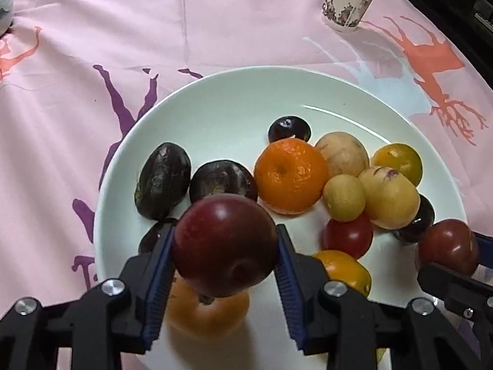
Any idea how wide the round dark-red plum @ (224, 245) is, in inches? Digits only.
1.6
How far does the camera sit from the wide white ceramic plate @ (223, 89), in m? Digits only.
0.227
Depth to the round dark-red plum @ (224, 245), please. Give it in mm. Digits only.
94
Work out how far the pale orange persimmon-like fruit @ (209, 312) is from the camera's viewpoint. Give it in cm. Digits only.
13.1
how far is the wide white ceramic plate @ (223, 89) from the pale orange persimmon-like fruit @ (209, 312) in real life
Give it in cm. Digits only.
15.9
